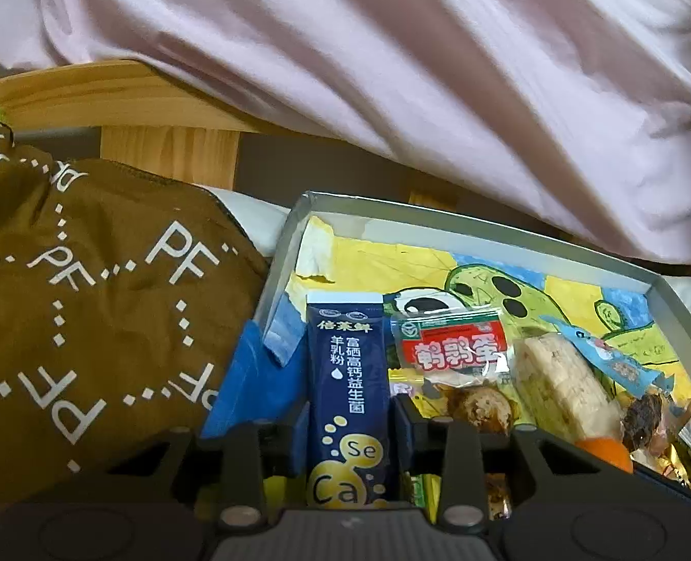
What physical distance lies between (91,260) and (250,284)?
0.089 metres

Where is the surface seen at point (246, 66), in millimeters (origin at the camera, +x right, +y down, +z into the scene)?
(-68, -150, 227)

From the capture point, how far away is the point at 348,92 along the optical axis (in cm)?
24.5

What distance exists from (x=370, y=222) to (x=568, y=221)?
18.8 cm

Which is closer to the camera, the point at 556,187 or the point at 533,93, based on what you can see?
the point at 533,93

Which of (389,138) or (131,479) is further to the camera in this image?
(389,138)

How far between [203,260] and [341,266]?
104 mm

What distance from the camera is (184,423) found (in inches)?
5.60

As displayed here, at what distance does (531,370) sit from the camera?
0.187 metres

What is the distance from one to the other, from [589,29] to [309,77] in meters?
0.288

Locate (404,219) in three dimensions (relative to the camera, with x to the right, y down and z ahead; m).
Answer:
(0.045, -0.047, 0.285)

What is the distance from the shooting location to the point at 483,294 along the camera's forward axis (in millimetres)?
262

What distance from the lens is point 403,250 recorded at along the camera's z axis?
287 millimetres

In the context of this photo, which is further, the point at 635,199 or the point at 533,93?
the point at 635,199

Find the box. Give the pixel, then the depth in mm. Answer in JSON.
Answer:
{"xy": [498, 227], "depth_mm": 286}

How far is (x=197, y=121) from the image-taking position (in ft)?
0.842

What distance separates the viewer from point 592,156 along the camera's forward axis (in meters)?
0.284

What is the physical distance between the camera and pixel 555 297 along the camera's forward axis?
27.7 centimetres
